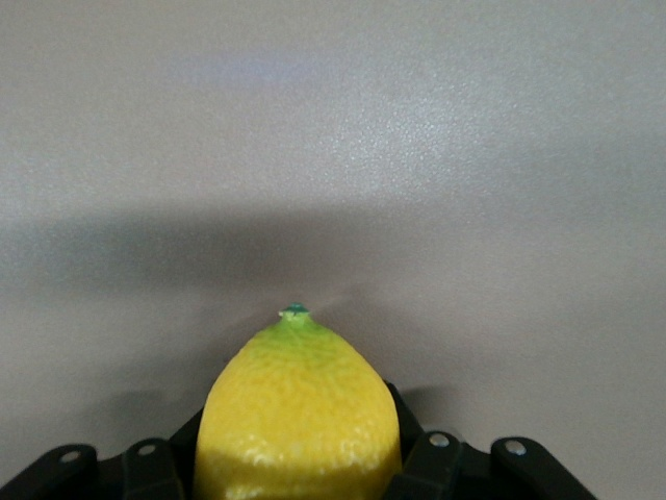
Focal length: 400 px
Prompt: Camera-to-lemon located at (297, 406) range? No need to be exact.
Response: The z-distance from the camera to the lemon located at (297, 406) is 10 centimetres.

Prompt: How far back from the lens is the spot at (315, 28)? No need to be exact.
Response: From the lens, the spot at (315, 28) is about 13 centimetres away.

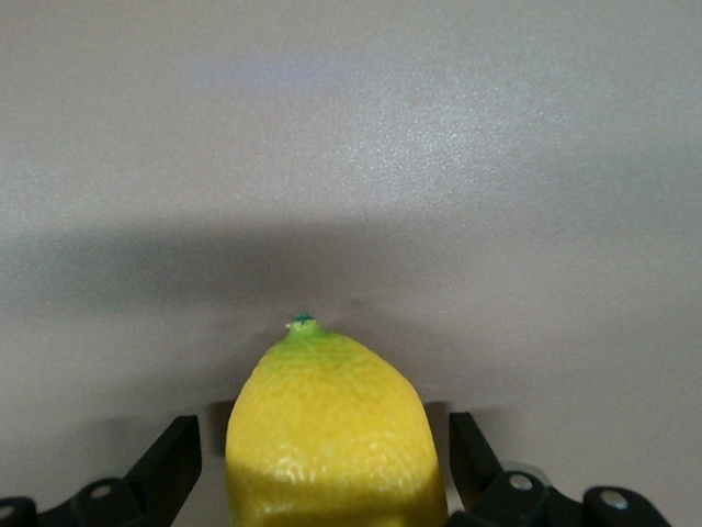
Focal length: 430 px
Prompt: Camera-to-lemon located at (335, 427) range? No need to be exact.
Response: The z-distance from the camera to the lemon located at (335, 427) is 10 centimetres.

Prompt: How far back from the lens is the spot at (456, 80)? No need to be exact.
Response: From the lens, the spot at (456, 80) is about 14 centimetres away.

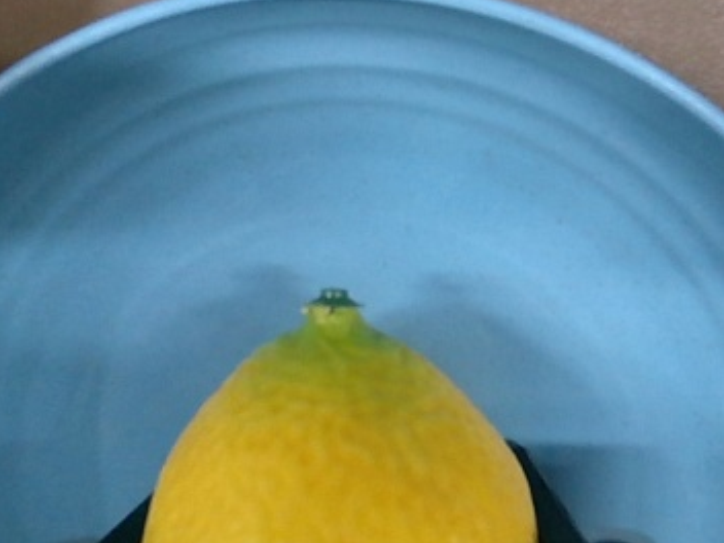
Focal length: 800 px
Prompt: Camera-to-blue plate located at (369, 145) range? No need to be exact.
Response: The z-distance from the camera to the blue plate located at (369, 145) is 14 centimetres.

Prompt: How far back from the lens is the lemon located at (336, 515)? No need to be exact.
Response: From the lens, the lemon located at (336, 515) is about 10 centimetres away.

